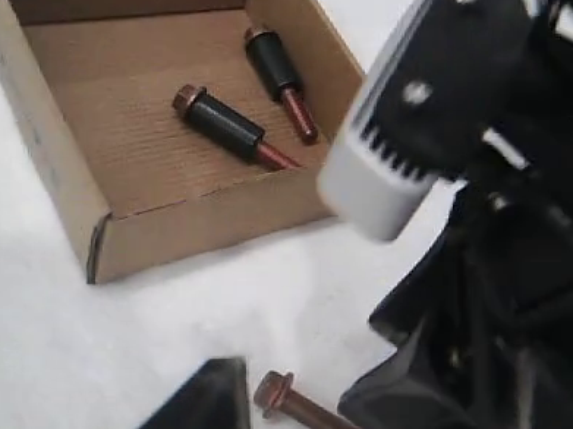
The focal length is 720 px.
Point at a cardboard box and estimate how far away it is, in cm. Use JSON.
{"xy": [38, 123], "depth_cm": 29.0}
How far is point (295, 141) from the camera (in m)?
0.384
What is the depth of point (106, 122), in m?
0.344
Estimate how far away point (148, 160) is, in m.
0.341
